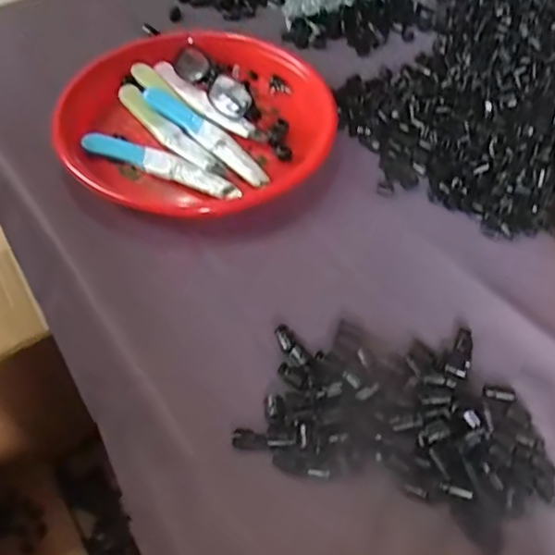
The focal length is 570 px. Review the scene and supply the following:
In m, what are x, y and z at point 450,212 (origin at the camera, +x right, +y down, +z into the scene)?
(0.152, -0.057, 0.500)

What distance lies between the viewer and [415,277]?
1.494 feet

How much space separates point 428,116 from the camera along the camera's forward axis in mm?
543

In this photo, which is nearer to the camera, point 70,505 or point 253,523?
point 253,523

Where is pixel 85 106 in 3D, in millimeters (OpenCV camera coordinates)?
(-183, -163, 545)

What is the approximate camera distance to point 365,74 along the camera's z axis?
61.9cm

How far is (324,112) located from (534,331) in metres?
0.266

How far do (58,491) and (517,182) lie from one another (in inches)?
28.28

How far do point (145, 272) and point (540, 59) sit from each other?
425 mm

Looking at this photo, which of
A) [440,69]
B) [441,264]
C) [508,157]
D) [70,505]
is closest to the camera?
[441,264]

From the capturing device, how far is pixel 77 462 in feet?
2.665

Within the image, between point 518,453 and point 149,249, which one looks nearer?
point 518,453

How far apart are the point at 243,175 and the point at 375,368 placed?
0.714 feet

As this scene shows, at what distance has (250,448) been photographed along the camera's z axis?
1.206ft

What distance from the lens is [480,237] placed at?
48.1 cm

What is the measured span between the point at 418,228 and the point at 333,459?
0.219 meters

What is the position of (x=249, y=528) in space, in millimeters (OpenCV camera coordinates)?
(-17, 153, 348)

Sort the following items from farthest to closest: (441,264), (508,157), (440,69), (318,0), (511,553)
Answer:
(318,0) → (440,69) → (508,157) → (441,264) → (511,553)

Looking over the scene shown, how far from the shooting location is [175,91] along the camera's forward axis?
1.897 feet

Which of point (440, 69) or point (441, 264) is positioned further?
point (440, 69)

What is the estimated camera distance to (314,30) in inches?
26.17

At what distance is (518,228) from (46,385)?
1.932 feet

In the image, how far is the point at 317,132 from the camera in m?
0.521
